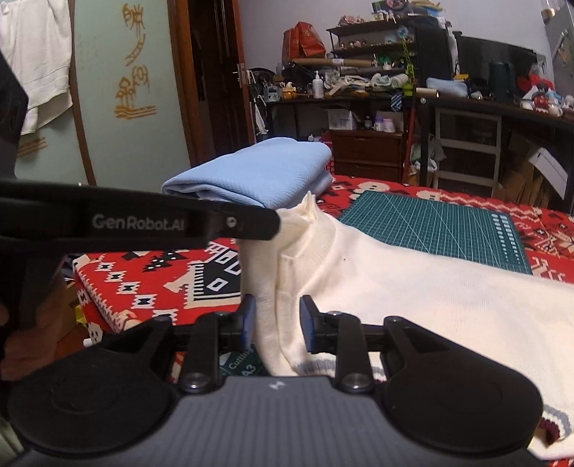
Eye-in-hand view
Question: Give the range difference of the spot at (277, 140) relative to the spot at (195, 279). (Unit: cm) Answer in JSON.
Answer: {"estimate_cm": 29.3}

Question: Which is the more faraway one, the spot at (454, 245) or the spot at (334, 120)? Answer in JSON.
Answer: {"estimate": "spot at (334, 120)"}

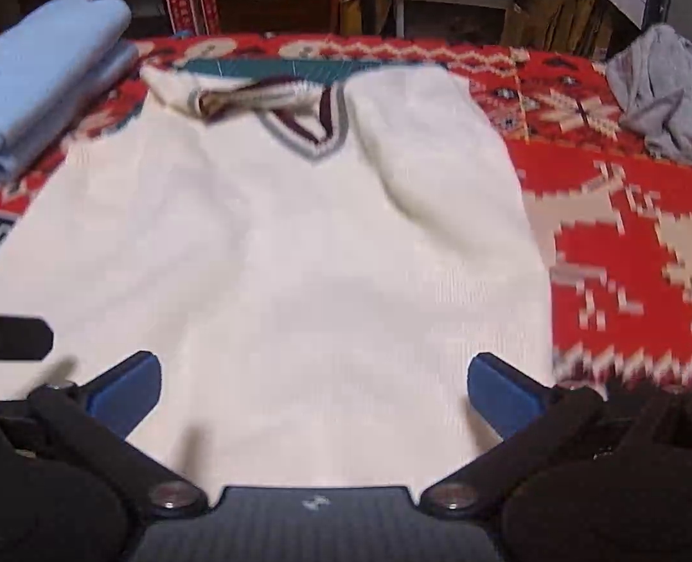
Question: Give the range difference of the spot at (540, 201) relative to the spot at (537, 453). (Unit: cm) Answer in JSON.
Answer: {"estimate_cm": 23.6}

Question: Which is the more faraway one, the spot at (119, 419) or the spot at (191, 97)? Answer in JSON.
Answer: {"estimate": "spot at (191, 97)"}

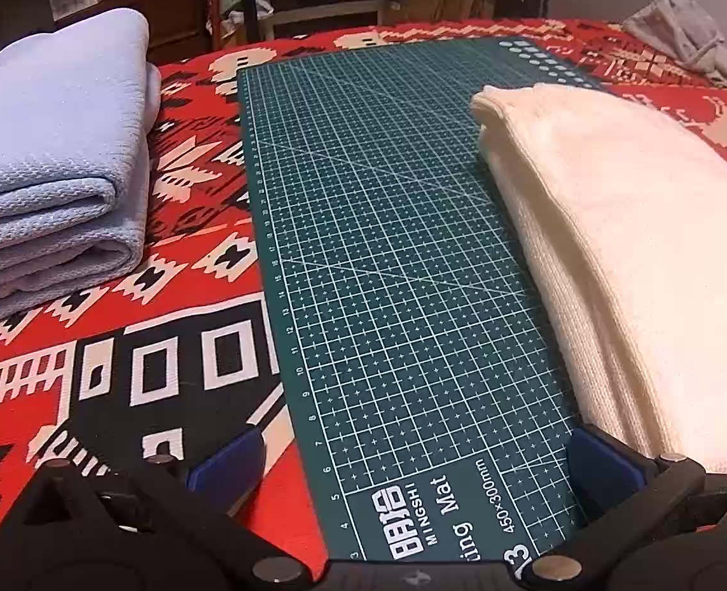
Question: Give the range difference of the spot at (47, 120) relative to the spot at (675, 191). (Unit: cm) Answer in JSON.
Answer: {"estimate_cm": 3.4}

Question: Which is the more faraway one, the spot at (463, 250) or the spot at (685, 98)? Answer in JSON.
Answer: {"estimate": "spot at (685, 98)"}

